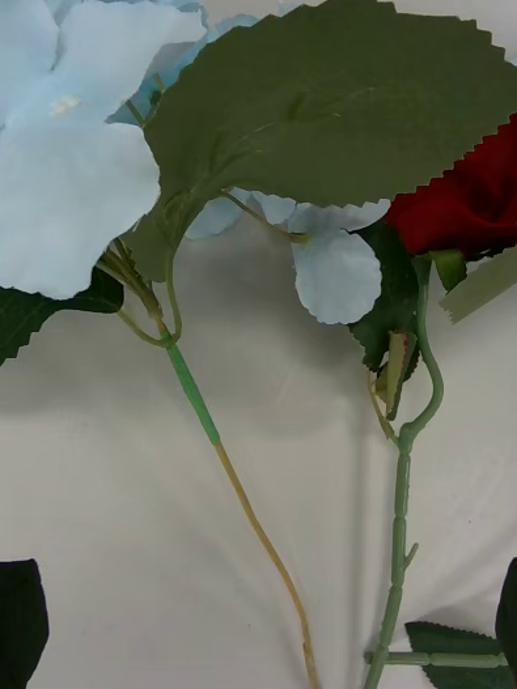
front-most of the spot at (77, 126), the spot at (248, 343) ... the spot at (77, 126)
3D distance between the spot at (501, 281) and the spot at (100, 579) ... 19.4 centimeters
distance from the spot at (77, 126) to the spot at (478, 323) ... 21.5 centimeters
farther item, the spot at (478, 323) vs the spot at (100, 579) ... the spot at (478, 323)
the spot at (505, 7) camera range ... 23.4 centimeters
